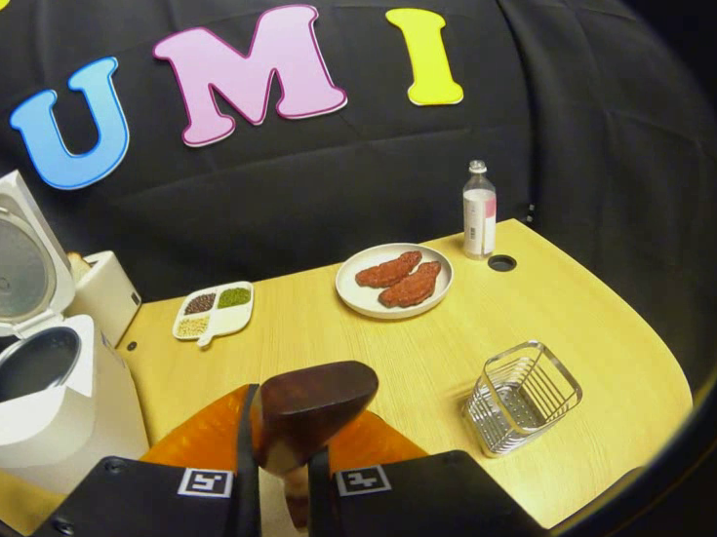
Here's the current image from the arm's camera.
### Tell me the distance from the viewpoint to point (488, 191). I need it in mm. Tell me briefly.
Point (488, 191) lies at roughly 523 millimeters from the camera.

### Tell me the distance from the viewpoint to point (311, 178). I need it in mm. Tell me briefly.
Point (311, 178) lies at roughly 660 millimeters from the camera.

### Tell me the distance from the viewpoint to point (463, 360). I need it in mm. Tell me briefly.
Point (463, 360) lies at roughly 386 millimeters from the camera.

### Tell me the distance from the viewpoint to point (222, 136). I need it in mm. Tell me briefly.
Point (222, 136) lies at roughly 547 millimeters from the camera.

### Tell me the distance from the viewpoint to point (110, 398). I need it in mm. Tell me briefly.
Point (110, 398) lies at roughly 241 millimeters from the camera.

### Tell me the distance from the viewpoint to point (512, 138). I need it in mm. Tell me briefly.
Point (512, 138) lies at roughly 791 millimeters from the camera.

